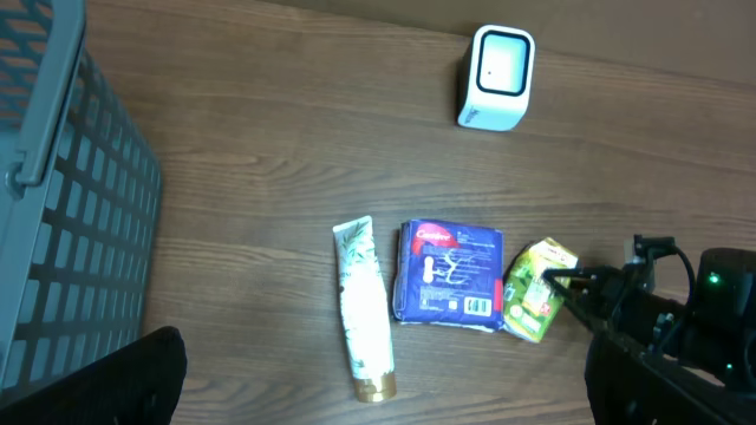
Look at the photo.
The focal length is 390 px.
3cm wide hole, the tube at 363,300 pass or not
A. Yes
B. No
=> B
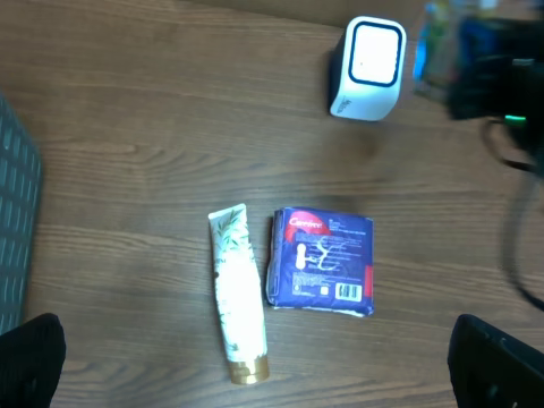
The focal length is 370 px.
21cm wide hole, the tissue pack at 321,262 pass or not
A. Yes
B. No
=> A
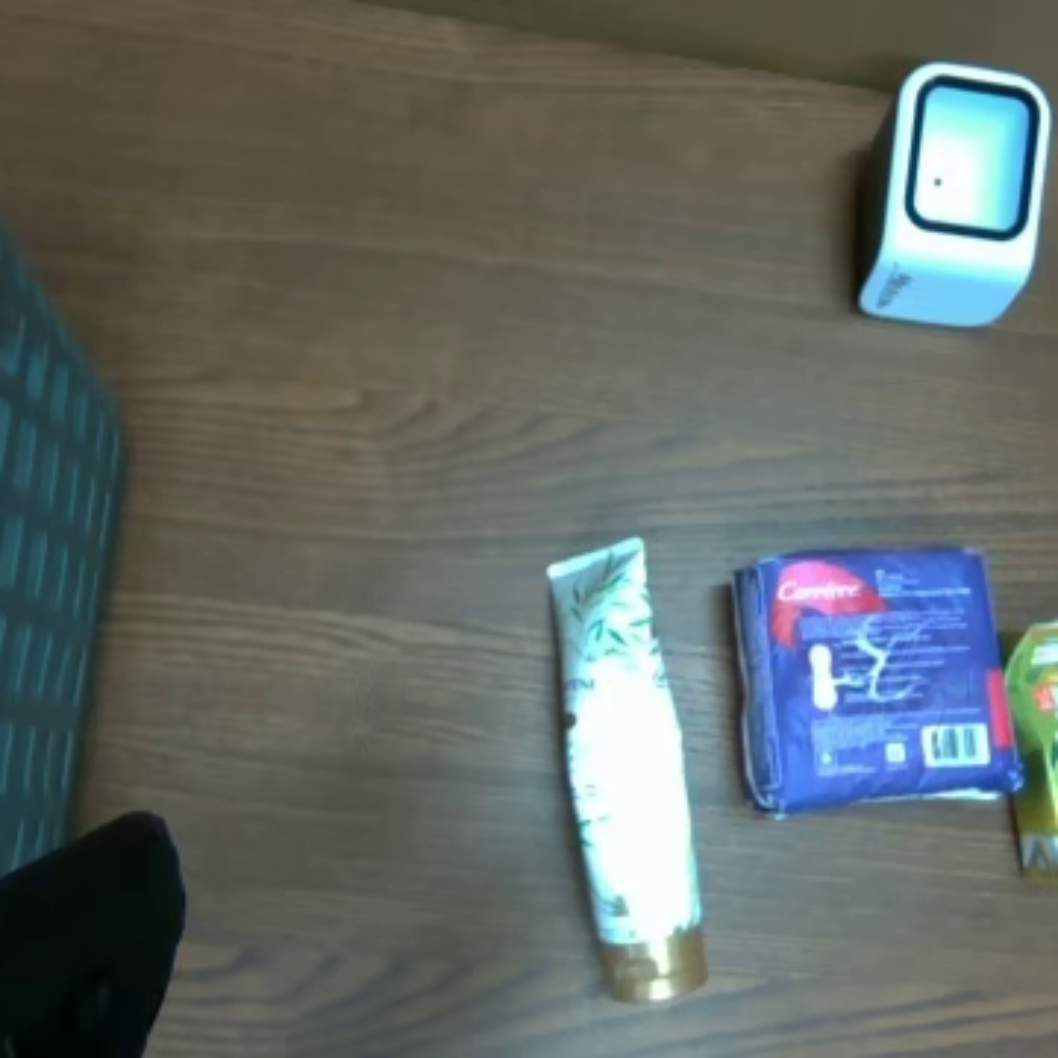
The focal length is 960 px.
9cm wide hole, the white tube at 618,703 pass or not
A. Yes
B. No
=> A
